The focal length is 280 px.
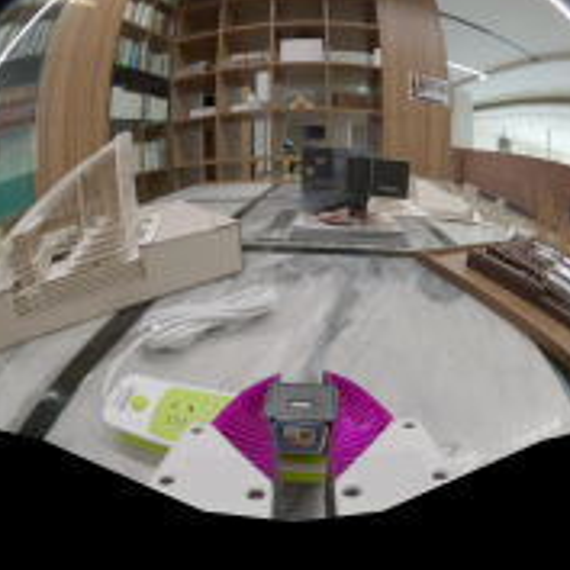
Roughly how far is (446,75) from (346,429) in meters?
3.172

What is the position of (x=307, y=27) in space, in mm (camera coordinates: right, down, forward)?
(197, -2499, 1850)

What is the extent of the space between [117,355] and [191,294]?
161 mm

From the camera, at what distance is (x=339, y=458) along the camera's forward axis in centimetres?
7.9

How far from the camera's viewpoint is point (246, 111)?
2.316 m

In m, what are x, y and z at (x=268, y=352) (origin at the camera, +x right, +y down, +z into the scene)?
(-0.018, 0.073, 0.300)

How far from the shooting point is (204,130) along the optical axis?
3.105 metres

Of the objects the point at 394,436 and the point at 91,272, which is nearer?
the point at 394,436

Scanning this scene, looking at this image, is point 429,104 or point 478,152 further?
point 478,152

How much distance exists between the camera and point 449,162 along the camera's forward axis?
2258 millimetres

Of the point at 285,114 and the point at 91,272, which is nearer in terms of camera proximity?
the point at 91,272

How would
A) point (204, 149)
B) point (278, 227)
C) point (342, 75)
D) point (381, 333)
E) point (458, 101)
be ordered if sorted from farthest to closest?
point (458, 101)
point (204, 149)
point (342, 75)
point (278, 227)
point (381, 333)

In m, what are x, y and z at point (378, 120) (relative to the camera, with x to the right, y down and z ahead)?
(0.949, -1.665, 2.406)

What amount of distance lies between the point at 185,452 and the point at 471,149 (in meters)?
7.556

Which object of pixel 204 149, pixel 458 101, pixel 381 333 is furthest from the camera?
pixel 458 101

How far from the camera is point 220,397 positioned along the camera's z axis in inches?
8.06

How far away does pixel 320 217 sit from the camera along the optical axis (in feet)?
2.502

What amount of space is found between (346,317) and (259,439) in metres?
0.278

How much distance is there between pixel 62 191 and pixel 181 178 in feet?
9.813

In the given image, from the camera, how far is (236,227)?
0.442m

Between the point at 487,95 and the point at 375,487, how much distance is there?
311.69 inches

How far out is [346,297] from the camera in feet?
1.318

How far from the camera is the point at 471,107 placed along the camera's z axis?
16.073 ft
